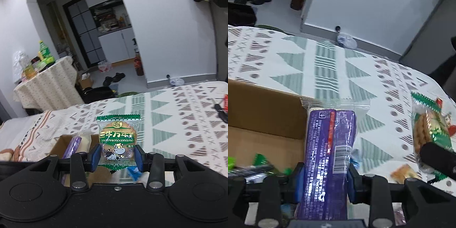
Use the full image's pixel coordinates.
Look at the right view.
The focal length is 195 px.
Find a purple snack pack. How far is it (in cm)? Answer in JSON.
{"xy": [329, 152], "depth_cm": 14.0}
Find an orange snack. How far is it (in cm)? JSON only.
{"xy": [403, 171], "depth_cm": 35.0}
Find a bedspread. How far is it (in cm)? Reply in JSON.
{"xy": [275, 57], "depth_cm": 45.5}
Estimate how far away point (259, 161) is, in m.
0.271
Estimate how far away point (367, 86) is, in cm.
49.4
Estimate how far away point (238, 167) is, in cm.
26.1
